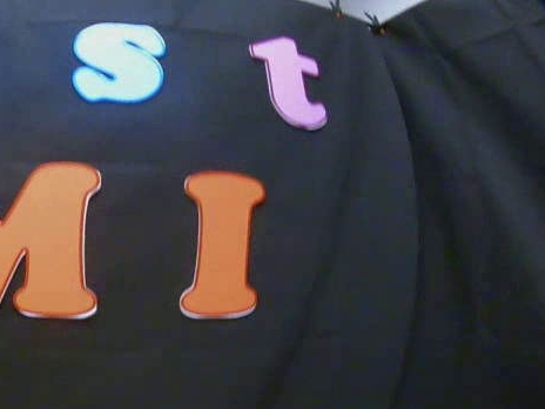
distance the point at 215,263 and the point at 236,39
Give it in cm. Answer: 52.9 cm
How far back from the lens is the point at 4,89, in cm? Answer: 55.9 cm
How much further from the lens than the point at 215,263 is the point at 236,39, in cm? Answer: 10.8 cm
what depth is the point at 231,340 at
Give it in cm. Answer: 64.2 cm
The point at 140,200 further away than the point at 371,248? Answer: No
